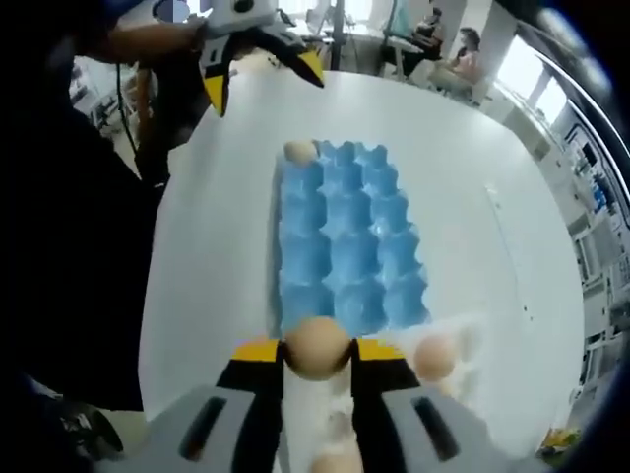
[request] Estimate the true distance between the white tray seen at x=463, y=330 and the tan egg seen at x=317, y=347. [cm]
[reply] 17.6 cm
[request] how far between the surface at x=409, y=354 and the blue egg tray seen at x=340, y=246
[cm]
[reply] 12.2 cm
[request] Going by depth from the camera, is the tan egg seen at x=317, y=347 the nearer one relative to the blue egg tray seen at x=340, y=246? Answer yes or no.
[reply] yes
